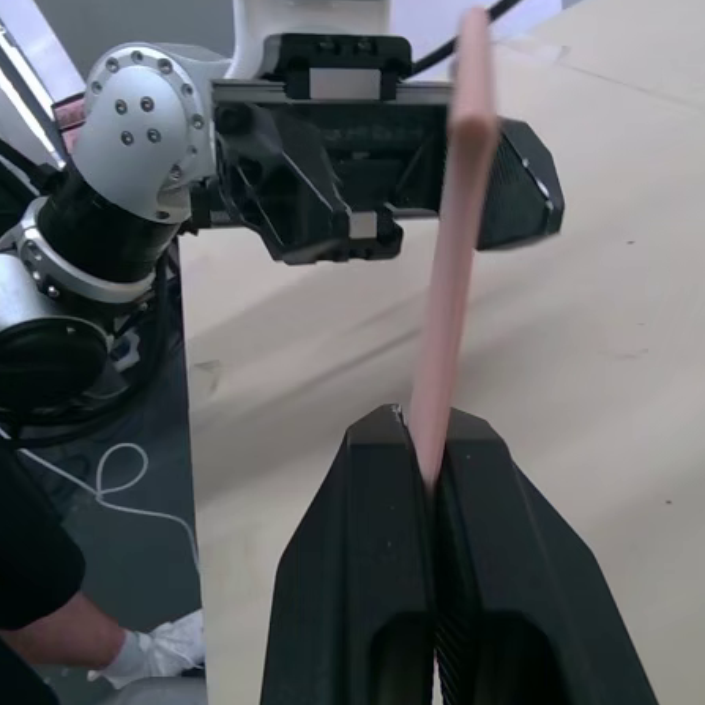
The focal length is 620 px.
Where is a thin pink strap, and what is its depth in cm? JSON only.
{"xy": [456, 235], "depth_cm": 6.1}
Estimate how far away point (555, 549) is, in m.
0.066
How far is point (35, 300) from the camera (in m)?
0.286
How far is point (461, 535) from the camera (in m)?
0.064
